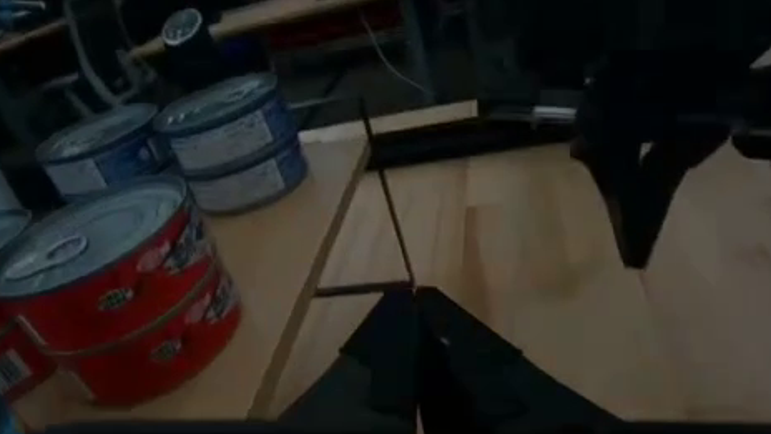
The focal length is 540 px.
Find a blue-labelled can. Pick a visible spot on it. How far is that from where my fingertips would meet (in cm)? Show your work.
Where the fingertips would meet: pixel (424, 315), depth ≈ 11.0 cm
Blue-labelled can: pixel (228, 122), depth ≈ 31.5 cm
Ahead = object depth − fingertip depth = 31.5 − 11.0 = 20.5 cm
Right of the fingertips ≈ -9.5 cm
Down from the fingertips ≈ -7.7 cm
Straight-line distance = √(ahead² + right² + down²) = √(20.5² + (-9.5)² + (-7.7)²) = 23.9 cm
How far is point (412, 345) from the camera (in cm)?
7.9
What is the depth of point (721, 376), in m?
0.324
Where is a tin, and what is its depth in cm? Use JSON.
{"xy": [102, 266], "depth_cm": 18.9}
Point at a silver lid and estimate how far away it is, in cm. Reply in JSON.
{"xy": [102, 226], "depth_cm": 21.9}
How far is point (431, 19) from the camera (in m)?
2.809
